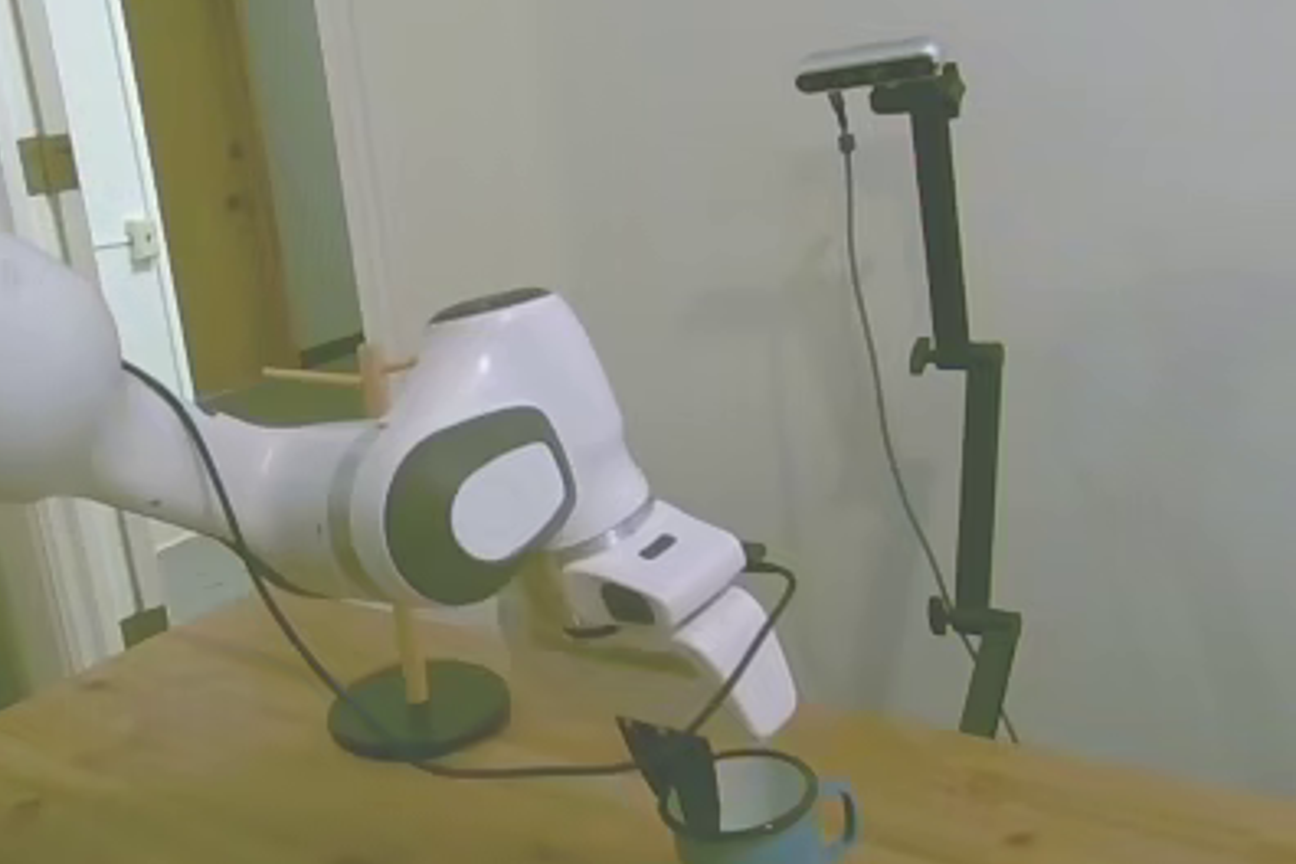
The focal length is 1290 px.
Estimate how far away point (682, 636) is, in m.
0.643
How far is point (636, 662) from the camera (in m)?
0.701
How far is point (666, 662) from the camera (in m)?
0.683
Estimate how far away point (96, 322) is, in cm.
49.7
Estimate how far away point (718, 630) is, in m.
0.643
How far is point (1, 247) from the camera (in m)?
0.478
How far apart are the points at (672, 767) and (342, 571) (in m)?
0.239
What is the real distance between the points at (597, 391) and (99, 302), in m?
0.266
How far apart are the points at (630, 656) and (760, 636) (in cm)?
8.2
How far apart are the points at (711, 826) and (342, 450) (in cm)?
32.3
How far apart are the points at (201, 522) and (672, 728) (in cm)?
28.4
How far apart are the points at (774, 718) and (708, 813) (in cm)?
12.6
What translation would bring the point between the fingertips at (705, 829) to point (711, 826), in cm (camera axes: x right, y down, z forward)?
0.2, -0.5, -1.0
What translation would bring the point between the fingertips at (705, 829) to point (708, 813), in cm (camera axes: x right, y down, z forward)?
-0.1, -1.4, -1.4
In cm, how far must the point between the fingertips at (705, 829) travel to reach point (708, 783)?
3.7
